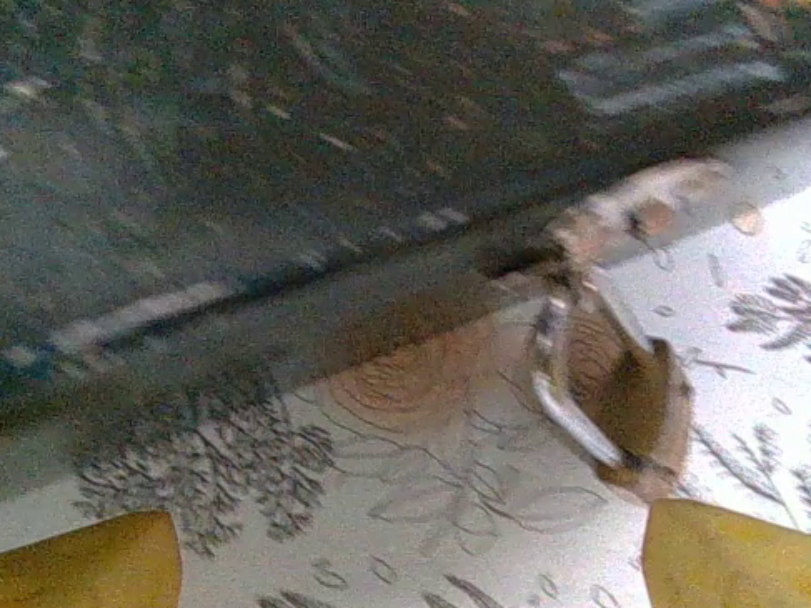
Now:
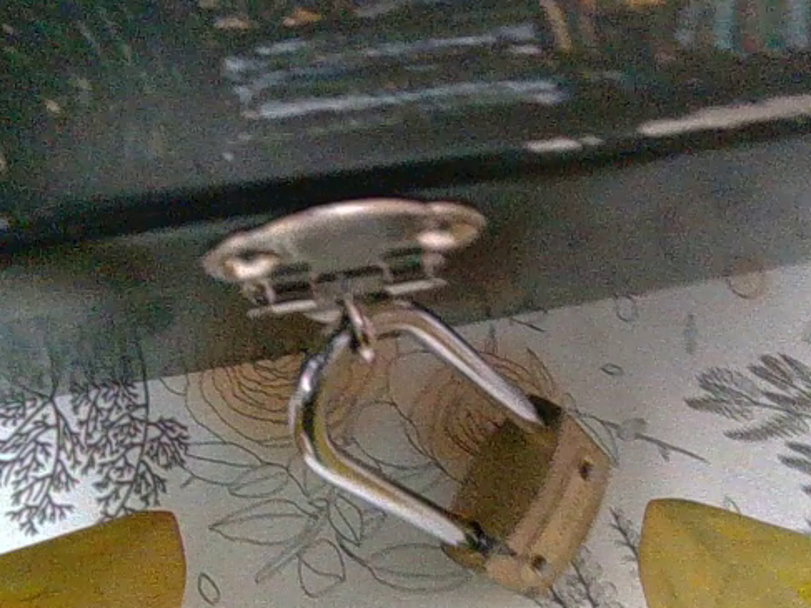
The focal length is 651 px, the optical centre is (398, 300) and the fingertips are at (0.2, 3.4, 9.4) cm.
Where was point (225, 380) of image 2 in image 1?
[352, 382]
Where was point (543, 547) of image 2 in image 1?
[671, 459]
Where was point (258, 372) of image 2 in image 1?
[379, 369]
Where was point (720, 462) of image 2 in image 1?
[763, 371]
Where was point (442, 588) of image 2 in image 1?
[581, 522]
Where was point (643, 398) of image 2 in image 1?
[693, 330]
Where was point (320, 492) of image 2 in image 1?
[458, 462]
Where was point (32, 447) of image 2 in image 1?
[189, 478]
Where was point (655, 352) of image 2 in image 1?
[693, 290]
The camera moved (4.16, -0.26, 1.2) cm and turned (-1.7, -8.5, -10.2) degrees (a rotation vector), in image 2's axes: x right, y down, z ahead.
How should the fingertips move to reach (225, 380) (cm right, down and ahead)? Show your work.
Same point in image 1: (352, 382)
Lens distortion: small
With the camera's turn undone = (352, 382) rotated by (1.7, 8.5, 10.2) degrees = (436, 362)
Parallax in x = 436 − 225 = 211 px
Pixels from centre = 436 − 398 = 38 px
Depth = (focal length × move right − pixels from centre × move ahead) / parallax = (651 × 4.16 − 38 × 1.2) / 211 = (2708.16 − 45.6) / 211 = 2662.56 / 211 = 12.6 cm
Right of the camera = (x − centre x) × depth / focal length = (225 − 398) × 12.6 / 651 = -3.3 cm
Down from the camera = (y − centre y) × depth / focal length = (380 − 300) × 12.6 / 651 = 1.5 cm
Offset = (right, down, depth) − fingertips = (-3.3, 1.5, 12.6) − (0.2, 3.4, 9.4) = (-3.5, -1.9, 3.2) cm
Between the fingers? no
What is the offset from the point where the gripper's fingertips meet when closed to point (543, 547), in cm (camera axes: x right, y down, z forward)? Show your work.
Same point in image 1: (671, 459)
Lens distortion: small
With the camera's turn undone = (671, 459) rotated by (1.7, 8.5, 10.2) degrees = (755, 507)
Parallax in x = 755 − 543 = 212 px
Pixels from centre = 755 − 398 = 357 px
Depth = (focal length × move right − pixels from centre × move ahead) / parallax = (651 × 4.16 − 357 × 1.2) / 212 = (2708.16 − 428.4) / 212 = 2279.76 / 212 = 10.8 cm
Right of the camera = (x − centre x) × depth / focal length = (543 − 398) × 10.8 / 651 = 2.4 cm
Down from the camera = (y − centre y) × depth / focal length = (547 − 300) × 10.8 / 651 = 4.1 cm
Offset = (right, down, depth) − fingertips = (2.4, 4.1, 10.8) − (0.2, 3.4, 9.4) = (2.2, 0.7, 1.4) cm
Between the fingers? maybe
